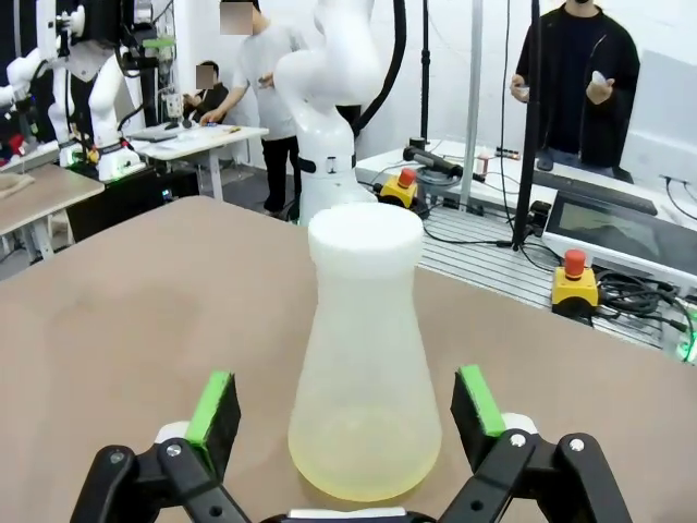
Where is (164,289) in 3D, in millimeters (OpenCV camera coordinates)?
(-221, 26, 446)

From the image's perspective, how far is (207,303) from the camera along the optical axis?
1.368 feet

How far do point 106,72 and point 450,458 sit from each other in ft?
5.72

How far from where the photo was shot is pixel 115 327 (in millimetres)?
378

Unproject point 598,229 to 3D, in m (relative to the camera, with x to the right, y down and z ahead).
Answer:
(0.570, -0.088, 0.764)

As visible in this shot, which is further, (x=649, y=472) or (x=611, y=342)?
(x=611, y=342)

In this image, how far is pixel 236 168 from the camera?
14.088ft

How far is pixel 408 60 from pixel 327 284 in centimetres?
290.8

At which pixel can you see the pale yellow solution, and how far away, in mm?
(365,462), 198 mm

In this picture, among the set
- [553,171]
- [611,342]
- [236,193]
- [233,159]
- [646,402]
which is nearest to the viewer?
[646,402]

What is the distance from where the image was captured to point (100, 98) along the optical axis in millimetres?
1280

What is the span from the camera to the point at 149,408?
11.18 inches

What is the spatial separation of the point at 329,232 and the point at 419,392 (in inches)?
3.86

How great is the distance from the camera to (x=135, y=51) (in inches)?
13.28

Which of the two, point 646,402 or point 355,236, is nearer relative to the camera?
point 355,236

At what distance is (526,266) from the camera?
735mm

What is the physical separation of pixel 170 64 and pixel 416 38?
125.75 inches

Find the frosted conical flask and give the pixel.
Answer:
(365, 360)

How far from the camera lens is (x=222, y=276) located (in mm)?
471
